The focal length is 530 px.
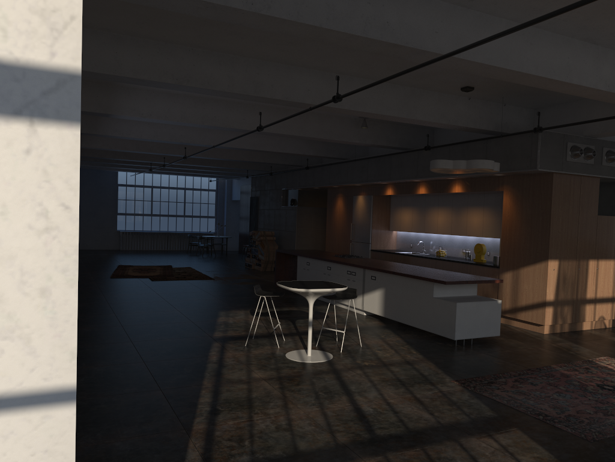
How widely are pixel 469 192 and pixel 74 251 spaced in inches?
405

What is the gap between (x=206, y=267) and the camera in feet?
58.8

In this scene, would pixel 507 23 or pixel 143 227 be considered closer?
pixel 507 23

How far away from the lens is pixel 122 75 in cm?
655

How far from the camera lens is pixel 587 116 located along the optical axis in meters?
8.89

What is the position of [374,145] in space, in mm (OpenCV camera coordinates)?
(983, -2162, 11826)

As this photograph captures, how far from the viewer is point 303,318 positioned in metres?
9.57

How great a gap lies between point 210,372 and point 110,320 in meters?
3.44

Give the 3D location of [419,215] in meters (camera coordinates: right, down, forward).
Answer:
(2.16, -0.67, 12.87)

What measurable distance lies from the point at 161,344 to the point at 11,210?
21.6 feet

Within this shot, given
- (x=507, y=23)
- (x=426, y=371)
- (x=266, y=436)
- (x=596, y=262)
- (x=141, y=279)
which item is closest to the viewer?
(x=266, y=436)

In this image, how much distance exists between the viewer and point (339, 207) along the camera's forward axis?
1532 centimetres

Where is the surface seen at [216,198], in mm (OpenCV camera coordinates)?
(-5651, -2205, 26438)

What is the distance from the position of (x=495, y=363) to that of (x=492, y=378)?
2.54 ft

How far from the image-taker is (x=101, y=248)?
24019 mm

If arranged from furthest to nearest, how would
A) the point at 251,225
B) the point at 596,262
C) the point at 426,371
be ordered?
1. the point at 251,225
2. the point at 596,262
3. the point at 426,371

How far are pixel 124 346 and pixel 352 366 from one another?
3108mm

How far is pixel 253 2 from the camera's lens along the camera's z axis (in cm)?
430

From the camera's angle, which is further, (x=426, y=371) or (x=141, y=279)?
(x=141, y=279)

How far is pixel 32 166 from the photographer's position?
1.14 m

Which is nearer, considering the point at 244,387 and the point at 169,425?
the point at 169,425

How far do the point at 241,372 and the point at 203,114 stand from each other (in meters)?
5.56

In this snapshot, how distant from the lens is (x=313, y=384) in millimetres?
5817
